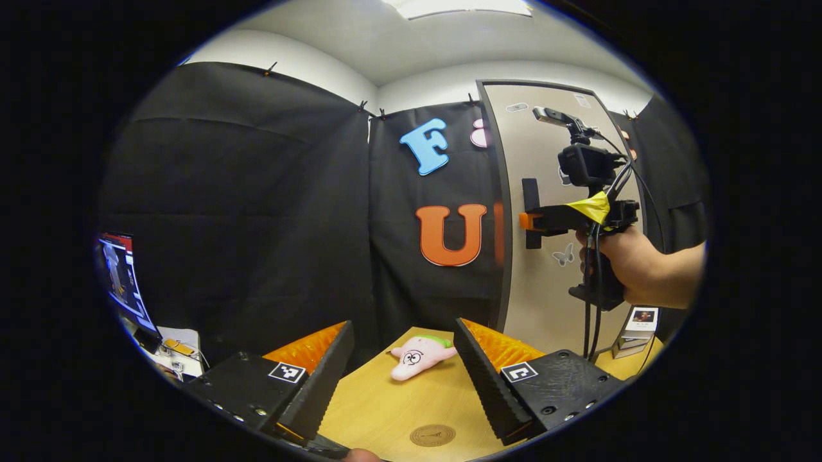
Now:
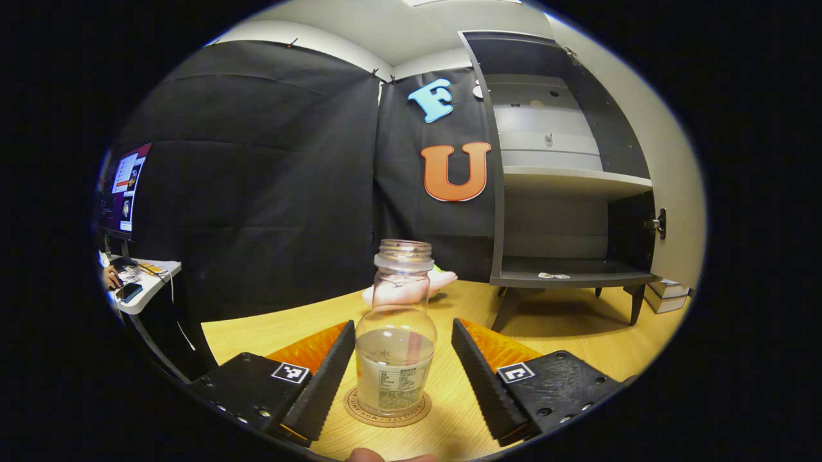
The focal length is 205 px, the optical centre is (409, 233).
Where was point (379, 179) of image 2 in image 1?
[375, 240]
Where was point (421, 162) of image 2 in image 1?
[417, 223]
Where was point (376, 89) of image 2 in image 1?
[365, 127]
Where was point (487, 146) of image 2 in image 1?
[482, 209]
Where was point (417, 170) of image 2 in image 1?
[412, 232]
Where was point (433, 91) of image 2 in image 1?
[427, 135]
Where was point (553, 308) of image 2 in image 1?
hidden
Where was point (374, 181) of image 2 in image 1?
[370, 242]
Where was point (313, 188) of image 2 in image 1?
[311, 257]
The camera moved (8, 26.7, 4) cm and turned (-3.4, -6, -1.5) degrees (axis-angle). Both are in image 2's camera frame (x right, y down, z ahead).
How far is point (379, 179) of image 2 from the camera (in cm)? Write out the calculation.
Same point in image 1: (375, 240)
Lens distortion: too large to triangulate
Estimated depth ≈ 99.7 cm
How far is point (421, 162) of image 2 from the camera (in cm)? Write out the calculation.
Same point in image 1: (417, 223)
Lens distortion: too large to triangulate
Estimated depth ≈ 93.3 cm
